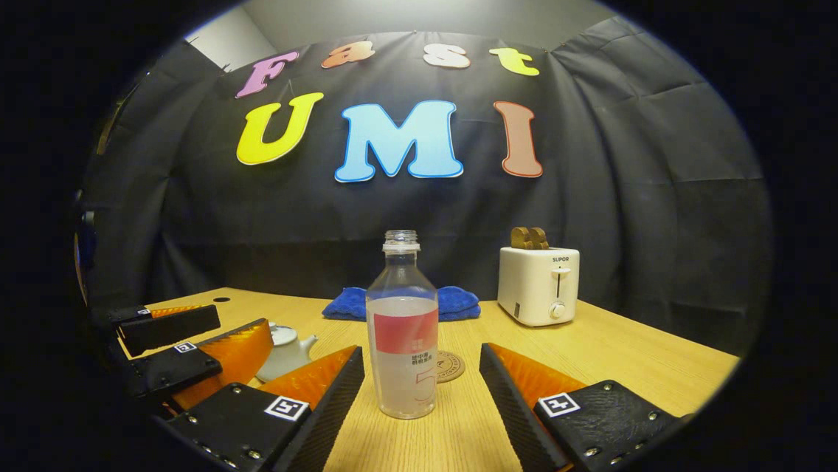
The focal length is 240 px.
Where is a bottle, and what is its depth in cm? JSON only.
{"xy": [403, 292], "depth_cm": 17.1}
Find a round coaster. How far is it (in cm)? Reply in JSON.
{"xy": [451, 365], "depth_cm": 28.9}
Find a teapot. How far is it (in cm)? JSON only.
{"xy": [288, 357], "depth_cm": 18.9}
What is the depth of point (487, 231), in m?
0.635
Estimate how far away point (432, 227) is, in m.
0.633
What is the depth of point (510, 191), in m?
0.631
